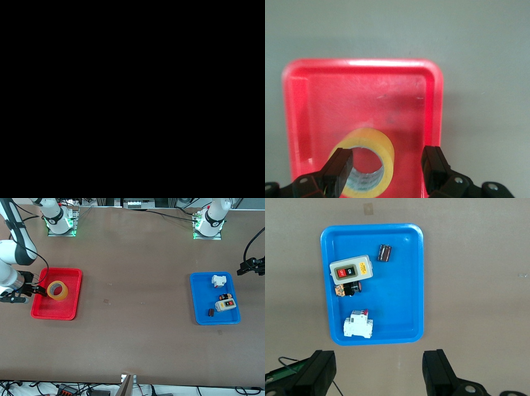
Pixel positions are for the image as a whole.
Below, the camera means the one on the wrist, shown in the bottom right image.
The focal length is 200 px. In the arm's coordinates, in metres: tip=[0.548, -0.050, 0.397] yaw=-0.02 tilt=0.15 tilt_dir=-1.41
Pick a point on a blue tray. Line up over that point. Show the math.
Blue tray: pixel (373, 226)
Where the gripper would land: (384, 275)
Gap right in the image ~ -0.023 m
Gap up in the image ~ 0.130 m
Image right, in the arm's axes = (cos(yaw), sin(yaw)) = (cos(-0.02), sin(-0.02)) = (1.000, -0.020)
Image up, in the arm's axes = (-sin(yaw), cos(yaw)) = (0.020, 1.000)
Move = gap right * image right + gap up * image up = -0.023 * (1.000, -0.020) + 0.130 * (0.020, 1.000) = (-0.020, 0.130) m
Target = tip + move = (0.548, -0.050) + (-0.020, 0.130) = (0.528, 0.080) m
Length of the move = sqrt((-0.020)**2 + 0.130**2) = 0.132 m
Lined up already (within 0.02 m)? 0.132 >= 0.02, so no
